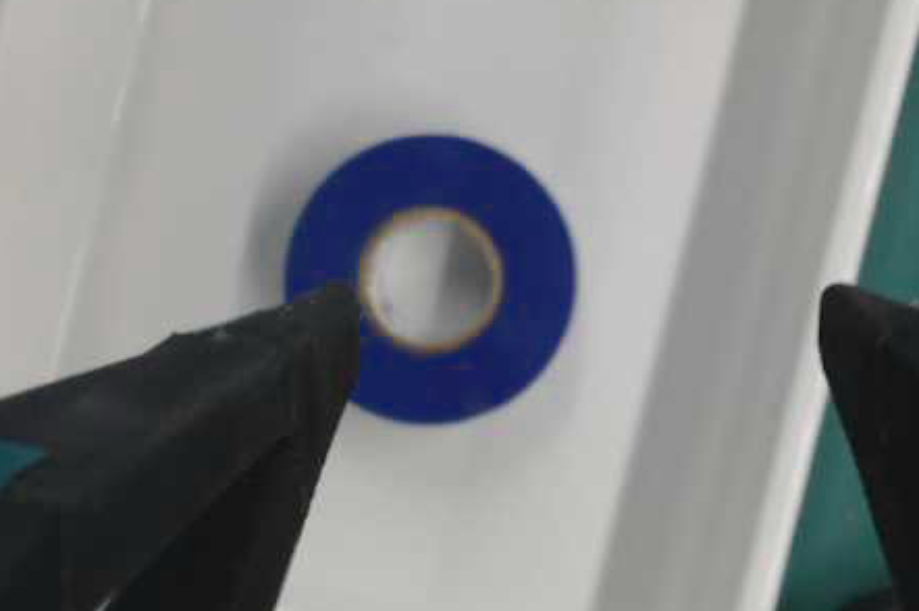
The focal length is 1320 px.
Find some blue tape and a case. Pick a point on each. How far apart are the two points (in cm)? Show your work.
Blue tape: pixel (524, 298), depth ≈ 33.9 cm
Case: pixel (843, 188), depth ≈ 32.1 cm
Gap in the image plane ≈ 8.2 cm
Depth gap = 33.9 - 32.1 = 1.8 cm
Total distance = √(gap in the image plane² + depth gap²) = √(8.2² + 1.8²) = 8.4 cm
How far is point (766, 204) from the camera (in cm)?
35.4
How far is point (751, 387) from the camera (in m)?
0.340
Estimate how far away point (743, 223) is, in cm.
35.8
